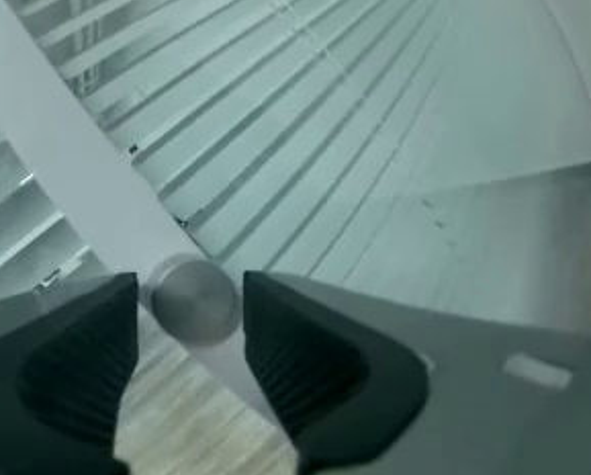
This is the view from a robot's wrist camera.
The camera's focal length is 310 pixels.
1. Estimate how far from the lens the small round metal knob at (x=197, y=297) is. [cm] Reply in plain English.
11.2 cm from the camera.
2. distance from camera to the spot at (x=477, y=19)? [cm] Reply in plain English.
Roughly 32.4 cm from the viewpoint.
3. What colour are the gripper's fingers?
The gripper's fingers are black.
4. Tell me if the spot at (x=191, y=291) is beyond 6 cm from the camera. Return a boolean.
True
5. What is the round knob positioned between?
The round knob is between the two gripper fingers.
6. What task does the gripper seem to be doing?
It seems to be reaching for or gripping a round knob on a pale bar or panel edge.
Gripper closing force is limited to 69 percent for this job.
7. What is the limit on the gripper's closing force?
69 percent
